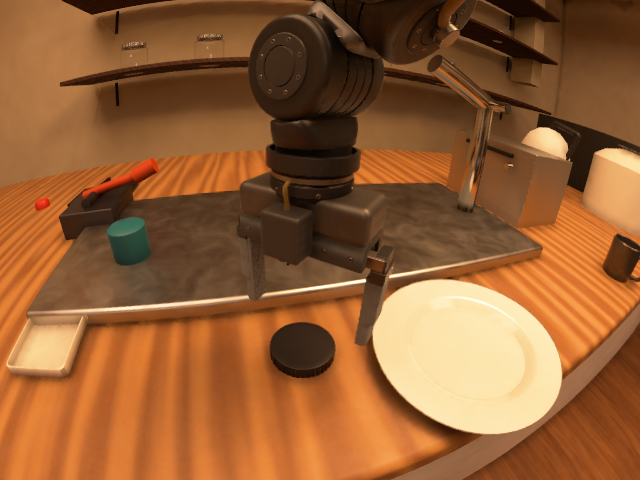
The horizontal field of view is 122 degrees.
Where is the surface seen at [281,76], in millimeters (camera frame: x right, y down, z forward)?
(-23, -98, 161)

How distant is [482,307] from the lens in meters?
0.388

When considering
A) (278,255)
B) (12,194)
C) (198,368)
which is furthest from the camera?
(12,194)

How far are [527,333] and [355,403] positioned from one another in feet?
0.845

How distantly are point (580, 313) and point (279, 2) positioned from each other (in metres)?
2.217

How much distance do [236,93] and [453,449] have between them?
2100 millimetres

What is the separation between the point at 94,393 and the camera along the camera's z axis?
0.759 feet

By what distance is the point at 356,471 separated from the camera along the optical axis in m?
0.203

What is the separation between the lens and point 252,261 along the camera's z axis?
0.282 metres

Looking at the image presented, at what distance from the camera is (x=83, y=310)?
305 millimetres

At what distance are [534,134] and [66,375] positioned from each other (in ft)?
4.931

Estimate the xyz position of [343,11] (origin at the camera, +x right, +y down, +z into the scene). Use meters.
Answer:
(0.013, -0.128, 0.135)

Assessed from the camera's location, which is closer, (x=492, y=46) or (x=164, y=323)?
(x=164, y=323)

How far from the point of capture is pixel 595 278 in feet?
1.553

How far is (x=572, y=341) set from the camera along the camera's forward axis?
1.063 feet

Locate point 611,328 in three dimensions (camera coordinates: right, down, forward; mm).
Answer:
(519, 157, 341)

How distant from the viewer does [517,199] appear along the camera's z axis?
2.172ft

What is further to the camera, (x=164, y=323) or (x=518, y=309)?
(x=518, y=309)

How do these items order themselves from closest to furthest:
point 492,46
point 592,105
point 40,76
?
1. point 40,76
2. point 492,46
3. point 592,105

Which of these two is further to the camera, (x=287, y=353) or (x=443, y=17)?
(x=287, y=353)

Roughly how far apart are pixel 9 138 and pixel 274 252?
2679 mm

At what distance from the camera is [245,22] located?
158.6 cm

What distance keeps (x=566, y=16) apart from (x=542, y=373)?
4290mm
